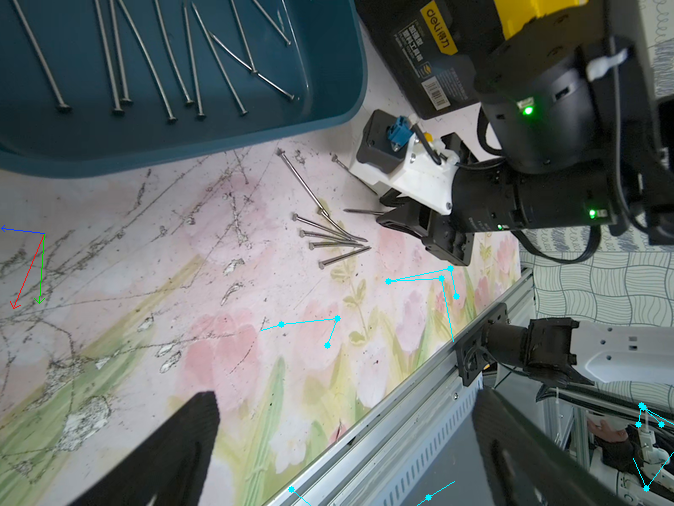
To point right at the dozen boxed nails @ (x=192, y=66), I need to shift 108 mm to the left and 104 mm up.
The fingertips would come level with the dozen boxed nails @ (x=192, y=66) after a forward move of 171 mm.
